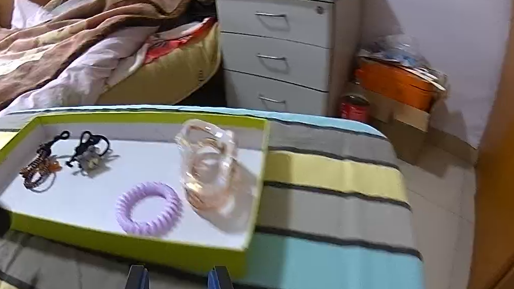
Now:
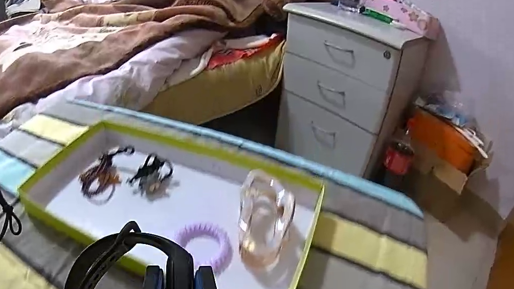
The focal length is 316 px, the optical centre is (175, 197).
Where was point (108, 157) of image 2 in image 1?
[45, 147]
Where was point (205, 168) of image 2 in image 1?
[143, 136]
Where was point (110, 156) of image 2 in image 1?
[47, 146]
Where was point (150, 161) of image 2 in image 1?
[85, 139]
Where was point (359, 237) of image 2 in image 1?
[319, 166]
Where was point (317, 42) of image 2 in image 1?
[249, 14]
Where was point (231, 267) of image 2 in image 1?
[185, 219]
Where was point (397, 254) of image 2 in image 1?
[366, 175]
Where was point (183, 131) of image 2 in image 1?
[119, 110]
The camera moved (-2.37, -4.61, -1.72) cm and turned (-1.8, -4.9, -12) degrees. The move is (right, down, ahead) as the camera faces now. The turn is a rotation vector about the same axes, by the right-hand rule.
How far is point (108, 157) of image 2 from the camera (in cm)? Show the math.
Match in image 1: (45, 147)
Lens distortion: too large to triangulate
Depth by eye ~ 35.3 cm
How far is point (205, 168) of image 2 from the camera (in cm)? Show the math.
Match in image 1: (143, 136)
Lens distortion: small
With the camera's turn undone = (143, 136) rotated by (1.8, 4.9, 12) degrees = (184, 123)
Disparity in y = 123 - 168 = -45 px
Pixels from centre = 123 - 197 = -74 px
Depth = (focal length * move down - pixels from centre * move ahead) / disparity = (316 * (-4.61) - (-74) * (-1.72)) / (-45) = (-1456.76 - 127.28) / (-45) = -1584.04 / (-45) = 35.2 cm
